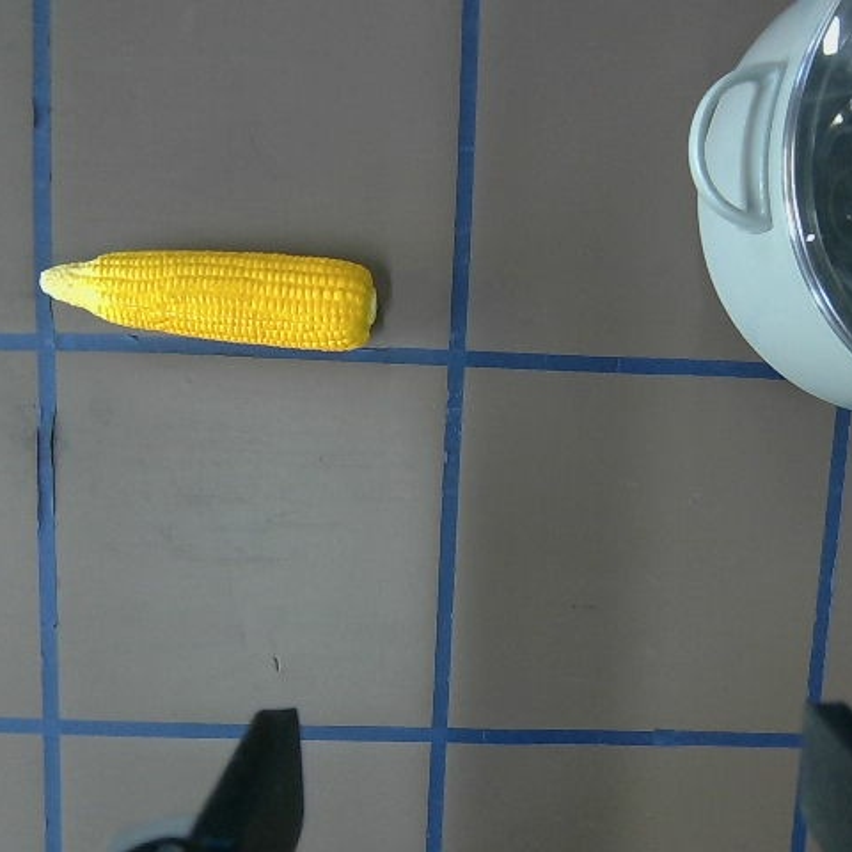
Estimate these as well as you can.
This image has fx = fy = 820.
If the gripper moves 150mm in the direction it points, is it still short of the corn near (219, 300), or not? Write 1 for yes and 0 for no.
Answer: 1
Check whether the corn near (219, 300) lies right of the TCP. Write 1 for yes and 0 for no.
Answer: 0
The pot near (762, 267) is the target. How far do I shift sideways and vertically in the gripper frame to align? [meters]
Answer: 0.122m to the right, 0.110m up
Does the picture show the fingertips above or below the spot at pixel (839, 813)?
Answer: above
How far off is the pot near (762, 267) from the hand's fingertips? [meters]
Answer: ~0.293m
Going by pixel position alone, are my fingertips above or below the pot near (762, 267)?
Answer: below
